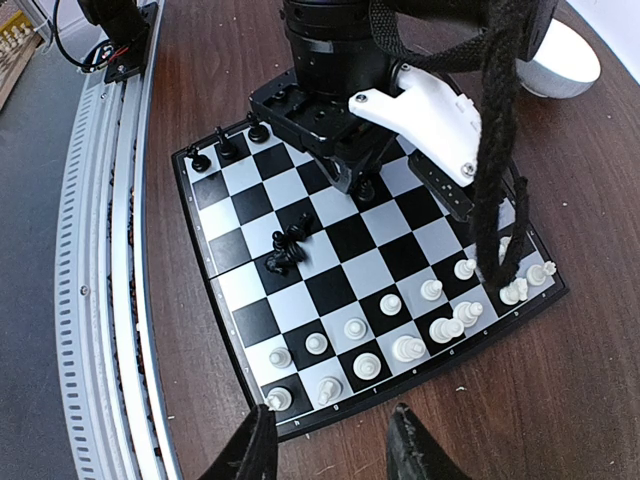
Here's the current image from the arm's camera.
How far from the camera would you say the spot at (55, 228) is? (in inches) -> 12.4 inches
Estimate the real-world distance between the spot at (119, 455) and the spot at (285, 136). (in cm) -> 31.6 centimetres
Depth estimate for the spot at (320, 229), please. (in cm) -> 27.4 centimetres
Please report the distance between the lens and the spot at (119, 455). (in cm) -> 23.2 centimetres
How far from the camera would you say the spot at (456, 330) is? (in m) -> 0.228 metres
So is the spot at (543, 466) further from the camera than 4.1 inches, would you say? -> yep
